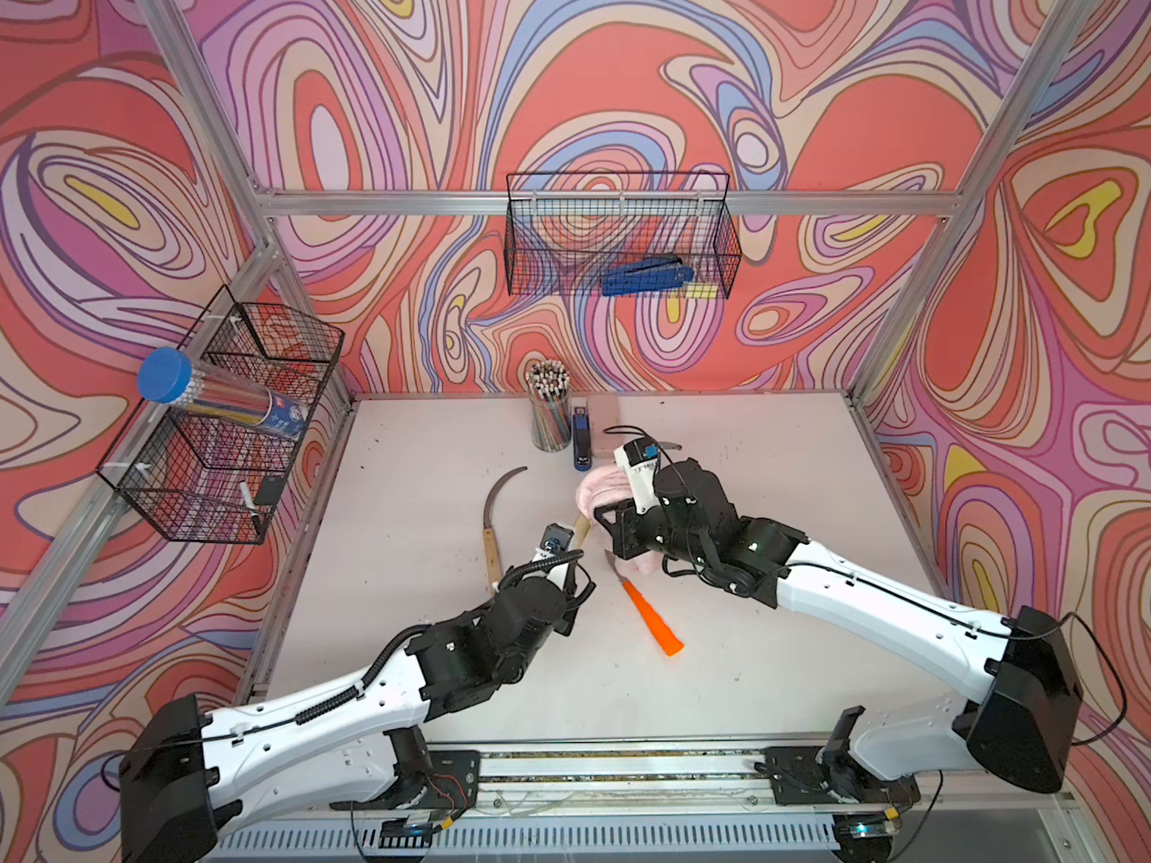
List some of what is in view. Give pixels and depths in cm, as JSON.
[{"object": "aluminium front rail", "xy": [462, 779], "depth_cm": 74.3}, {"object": "blue cap pencil tube", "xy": [264, 405], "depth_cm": 74.2}, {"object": "blue stapler", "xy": [581, 421], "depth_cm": 114.0}, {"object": "cup of coloured pencils", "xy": [550, 418], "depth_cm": 105.1}]
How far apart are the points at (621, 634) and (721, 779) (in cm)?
24.4
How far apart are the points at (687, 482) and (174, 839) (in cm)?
51.7
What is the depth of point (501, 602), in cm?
54.7
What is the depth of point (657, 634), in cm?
87.1
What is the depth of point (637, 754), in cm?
78.1
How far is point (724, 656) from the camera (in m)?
0.87
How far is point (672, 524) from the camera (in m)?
0.60
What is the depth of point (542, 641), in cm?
56.7
